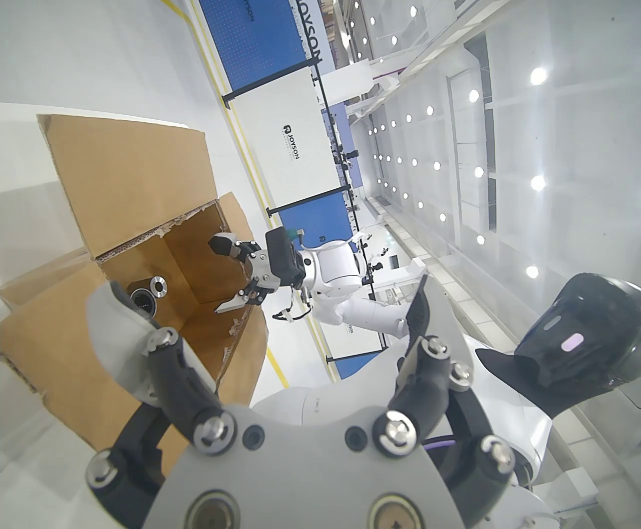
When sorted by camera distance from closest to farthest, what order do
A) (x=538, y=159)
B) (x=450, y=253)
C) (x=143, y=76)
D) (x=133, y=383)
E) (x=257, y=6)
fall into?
1. (x=133, y=383)
2. (x=143, y=76)
3. (x=257, y=6)
4. (x=538, y=159)
5. (x=450, y=253)

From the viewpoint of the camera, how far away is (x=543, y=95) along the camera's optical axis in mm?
3408

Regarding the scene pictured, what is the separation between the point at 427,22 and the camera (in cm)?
444.7

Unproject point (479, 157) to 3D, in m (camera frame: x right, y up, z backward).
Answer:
(3.736, 2.402, -4.962)

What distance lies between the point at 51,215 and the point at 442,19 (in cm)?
662.3

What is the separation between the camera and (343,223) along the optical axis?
324.6 cm

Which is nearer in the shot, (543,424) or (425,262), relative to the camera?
(543,424)

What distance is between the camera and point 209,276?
55.3 cm

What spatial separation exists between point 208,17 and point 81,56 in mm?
2000

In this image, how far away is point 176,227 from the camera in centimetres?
50.5

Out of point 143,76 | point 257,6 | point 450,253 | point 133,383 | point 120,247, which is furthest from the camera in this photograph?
point 450,253

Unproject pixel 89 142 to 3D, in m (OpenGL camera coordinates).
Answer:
(-0.189, 0.110, -0.195)

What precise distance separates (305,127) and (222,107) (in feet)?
3.12

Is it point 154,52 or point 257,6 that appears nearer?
point 154,52

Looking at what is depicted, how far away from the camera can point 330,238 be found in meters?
3.37

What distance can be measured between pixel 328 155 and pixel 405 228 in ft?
19.00

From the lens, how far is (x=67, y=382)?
143mm

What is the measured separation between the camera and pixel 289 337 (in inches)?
115.15

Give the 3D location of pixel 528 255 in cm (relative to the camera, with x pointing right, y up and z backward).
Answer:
(432.7, 26.6, -445.0)

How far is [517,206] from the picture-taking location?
4.44 metres

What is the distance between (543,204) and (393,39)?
5.18 metres

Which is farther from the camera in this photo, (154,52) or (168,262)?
(154,52)

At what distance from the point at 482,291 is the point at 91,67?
7285 mm
